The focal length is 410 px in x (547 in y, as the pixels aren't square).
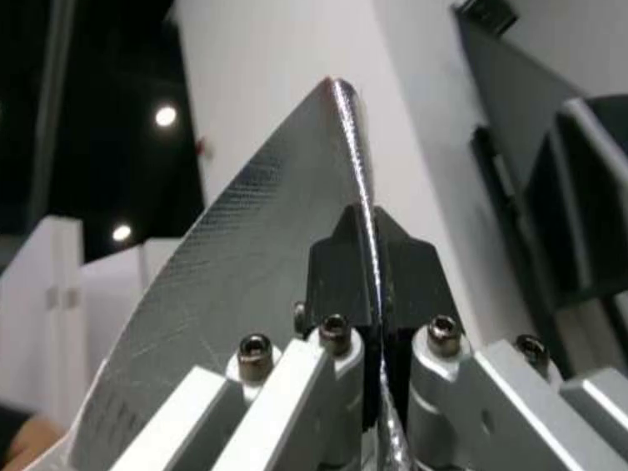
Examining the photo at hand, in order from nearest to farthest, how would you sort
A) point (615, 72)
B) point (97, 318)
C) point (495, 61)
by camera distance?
point (495, 61) → point (97, 318) → point (615, 72)

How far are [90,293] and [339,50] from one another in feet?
3.474

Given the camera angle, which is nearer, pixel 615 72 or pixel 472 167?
pixel 472 167

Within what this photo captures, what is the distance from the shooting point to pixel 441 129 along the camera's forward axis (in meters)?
1.158

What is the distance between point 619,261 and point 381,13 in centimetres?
83.3

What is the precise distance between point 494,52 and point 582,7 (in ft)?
6.685

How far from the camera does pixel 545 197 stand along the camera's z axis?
889 millimetres

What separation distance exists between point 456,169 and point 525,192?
0.303 metres

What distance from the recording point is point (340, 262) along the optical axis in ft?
0.375

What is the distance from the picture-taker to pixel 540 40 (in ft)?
8.676

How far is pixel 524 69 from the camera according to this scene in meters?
1.083

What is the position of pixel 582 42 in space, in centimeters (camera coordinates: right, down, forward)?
(169.5, -91.5, 244.6)

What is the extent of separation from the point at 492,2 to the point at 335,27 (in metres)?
0.511

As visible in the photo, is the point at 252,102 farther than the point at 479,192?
Yes

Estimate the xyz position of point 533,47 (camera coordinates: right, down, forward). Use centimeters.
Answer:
(150.4, -96.7, 267.9)

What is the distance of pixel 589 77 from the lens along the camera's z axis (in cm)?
242.2

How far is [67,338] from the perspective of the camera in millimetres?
1144

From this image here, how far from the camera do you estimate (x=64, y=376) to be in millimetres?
1109

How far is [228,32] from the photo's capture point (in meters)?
1.926

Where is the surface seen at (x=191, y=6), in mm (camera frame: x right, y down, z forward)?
(-690, -970, 2281)

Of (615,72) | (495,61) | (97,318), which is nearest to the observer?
(495,61)

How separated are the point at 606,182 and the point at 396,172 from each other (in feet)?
2.157

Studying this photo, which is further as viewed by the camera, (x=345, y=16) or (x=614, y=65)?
(x=614, y=65)
